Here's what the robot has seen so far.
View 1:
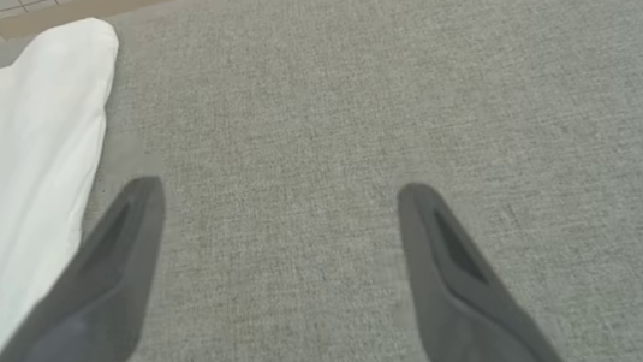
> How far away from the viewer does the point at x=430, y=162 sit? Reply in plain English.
19.9 cm, roughly.
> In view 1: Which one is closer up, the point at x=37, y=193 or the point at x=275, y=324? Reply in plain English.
The point at x=275, y=324 is nearer.
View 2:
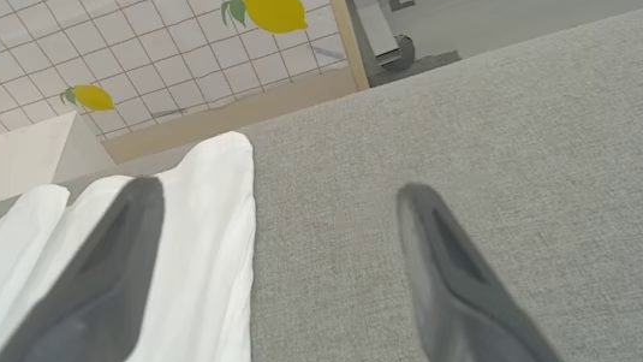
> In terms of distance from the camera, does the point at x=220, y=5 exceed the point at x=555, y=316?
Yes.
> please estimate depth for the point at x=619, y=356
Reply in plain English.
The depth is 23.9 cm.
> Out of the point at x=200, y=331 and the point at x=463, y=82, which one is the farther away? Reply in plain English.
That's the point at x=463, y=82.
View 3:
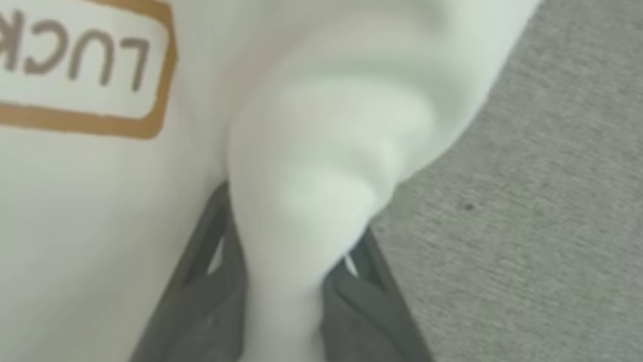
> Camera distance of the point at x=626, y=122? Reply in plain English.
Close to 14.9 cm.
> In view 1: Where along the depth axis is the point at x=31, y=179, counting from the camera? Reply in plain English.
21.6 cm, roughly.
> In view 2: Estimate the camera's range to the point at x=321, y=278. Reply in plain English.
It's 29.7 cm away.
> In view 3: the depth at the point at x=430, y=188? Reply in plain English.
Roughly 13.3 cm.
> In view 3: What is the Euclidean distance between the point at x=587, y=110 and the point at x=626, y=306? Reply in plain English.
It's about 5.2 cm.
